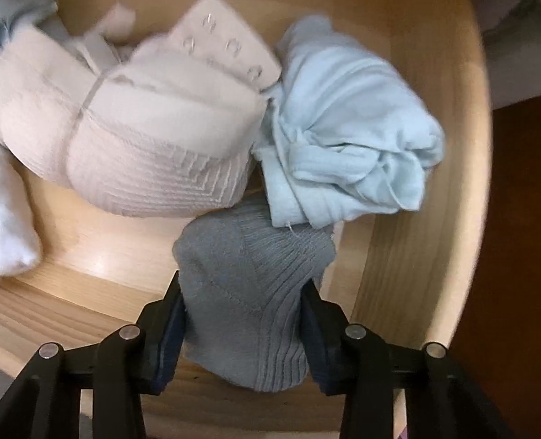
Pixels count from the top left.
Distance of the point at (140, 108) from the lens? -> 8.1 cm
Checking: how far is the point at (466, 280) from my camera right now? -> 9.1 cm
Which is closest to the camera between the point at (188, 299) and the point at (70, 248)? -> the point at (188, 299)
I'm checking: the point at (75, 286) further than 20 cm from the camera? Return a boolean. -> false
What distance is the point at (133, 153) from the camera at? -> 8.6 cm
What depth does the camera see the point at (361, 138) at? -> 9.0 cm
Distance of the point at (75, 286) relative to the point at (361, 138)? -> 17.5 cm
